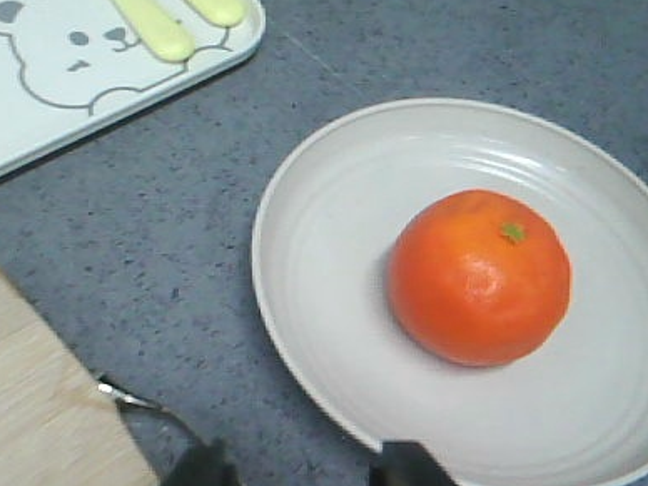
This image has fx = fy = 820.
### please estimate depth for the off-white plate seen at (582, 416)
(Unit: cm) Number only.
34.3

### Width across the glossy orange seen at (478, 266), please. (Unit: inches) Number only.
2.8

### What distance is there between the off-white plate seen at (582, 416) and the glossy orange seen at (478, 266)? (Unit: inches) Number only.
3.4

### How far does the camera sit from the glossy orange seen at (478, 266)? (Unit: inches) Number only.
12.1

